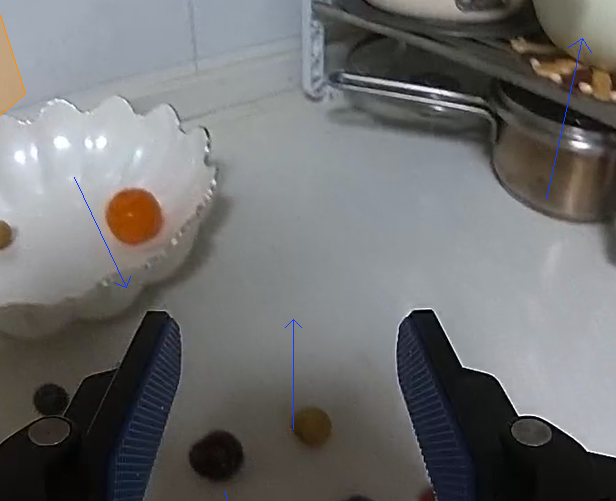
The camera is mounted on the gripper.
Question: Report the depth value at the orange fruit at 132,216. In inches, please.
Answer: 16.4 inches

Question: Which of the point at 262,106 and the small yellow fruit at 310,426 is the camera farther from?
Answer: The point at 262,106

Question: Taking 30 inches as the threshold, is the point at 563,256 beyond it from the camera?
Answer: No

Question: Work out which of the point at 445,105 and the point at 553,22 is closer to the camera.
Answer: The point at 553,22

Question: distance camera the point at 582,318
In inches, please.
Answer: 14.8 inches

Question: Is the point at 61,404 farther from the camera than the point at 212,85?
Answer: No

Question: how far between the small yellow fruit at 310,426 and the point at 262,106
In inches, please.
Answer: 16.9 inches

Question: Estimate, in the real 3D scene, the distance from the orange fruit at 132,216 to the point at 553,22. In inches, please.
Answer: 14.6 inches

